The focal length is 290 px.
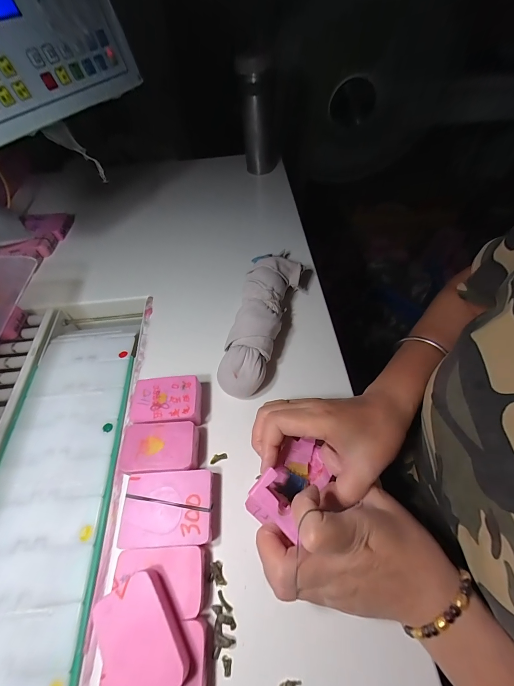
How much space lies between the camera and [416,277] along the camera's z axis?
1198 mm

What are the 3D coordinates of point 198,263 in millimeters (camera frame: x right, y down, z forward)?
(-179, -241, 875)

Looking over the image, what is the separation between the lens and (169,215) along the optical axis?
0.753m

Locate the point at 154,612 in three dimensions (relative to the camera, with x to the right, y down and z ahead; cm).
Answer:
(-7.4, 19.3, 20.6)

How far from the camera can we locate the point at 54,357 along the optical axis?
366mm

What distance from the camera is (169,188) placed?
2.310 feet

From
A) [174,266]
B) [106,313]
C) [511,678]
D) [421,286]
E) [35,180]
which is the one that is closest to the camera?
[511,678]

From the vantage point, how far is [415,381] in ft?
0.892

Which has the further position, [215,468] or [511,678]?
[215,468]

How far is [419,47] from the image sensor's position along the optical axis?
636mm

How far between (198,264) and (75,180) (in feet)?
1.155

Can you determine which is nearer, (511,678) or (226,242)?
(511,678)

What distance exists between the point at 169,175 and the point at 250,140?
0.215 meters

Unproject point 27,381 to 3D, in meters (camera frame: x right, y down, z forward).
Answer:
(-0.278, 0.047, 0.348)

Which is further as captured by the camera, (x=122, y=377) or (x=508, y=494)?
(x=122, y=377)

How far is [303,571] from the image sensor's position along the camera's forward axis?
0.186m

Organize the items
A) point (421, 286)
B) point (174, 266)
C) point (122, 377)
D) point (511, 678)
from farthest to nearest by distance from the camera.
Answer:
point (421, 286)
point (174, 266)
point (122, 377)
point (511, 678)

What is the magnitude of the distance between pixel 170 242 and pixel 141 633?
0.801m

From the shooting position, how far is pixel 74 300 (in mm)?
432

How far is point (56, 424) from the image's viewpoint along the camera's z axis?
31.4 centimetres

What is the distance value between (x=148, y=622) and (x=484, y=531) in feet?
0.789

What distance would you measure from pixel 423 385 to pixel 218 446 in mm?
211

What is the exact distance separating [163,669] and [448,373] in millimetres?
295
